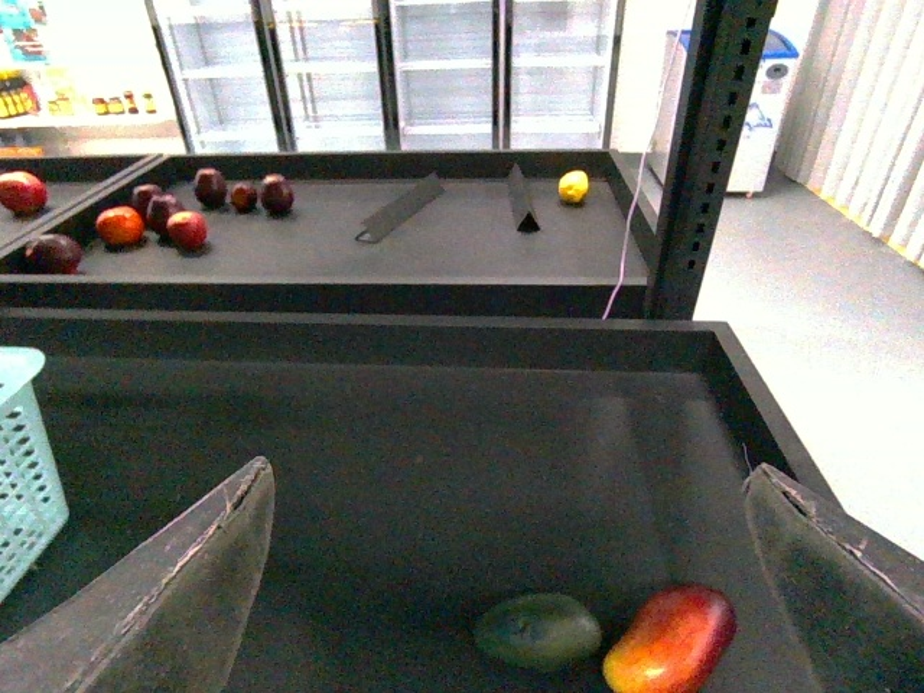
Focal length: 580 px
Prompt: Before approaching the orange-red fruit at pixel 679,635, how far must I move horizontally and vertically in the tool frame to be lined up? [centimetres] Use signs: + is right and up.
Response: (16.2, -34.7)

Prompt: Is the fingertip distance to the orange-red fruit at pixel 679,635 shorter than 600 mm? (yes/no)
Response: Yes

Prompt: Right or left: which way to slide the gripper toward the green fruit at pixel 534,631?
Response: right

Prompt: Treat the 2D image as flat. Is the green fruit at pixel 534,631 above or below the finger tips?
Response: Below

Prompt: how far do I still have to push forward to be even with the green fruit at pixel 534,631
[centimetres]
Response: 21.0

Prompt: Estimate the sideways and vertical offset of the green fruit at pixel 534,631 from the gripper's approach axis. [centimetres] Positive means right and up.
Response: (4.9, -35.4)

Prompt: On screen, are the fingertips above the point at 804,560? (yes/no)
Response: Yes

